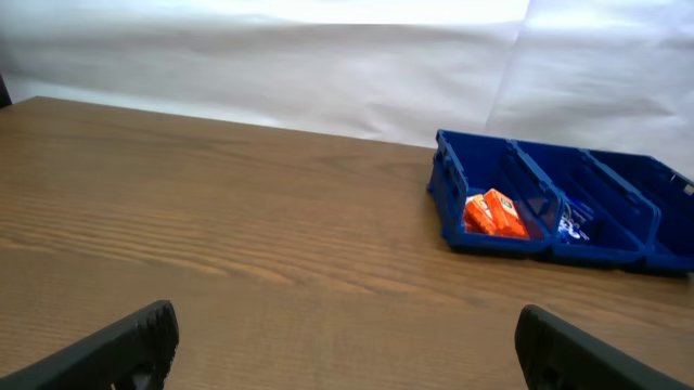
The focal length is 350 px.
(1) Estimate the straight-line distance from the gripper tips to the orange pack near (510, 223).
Solution: The orange pack near (510, 223) is located 33.1 centimetres from the end effector's fingertips.
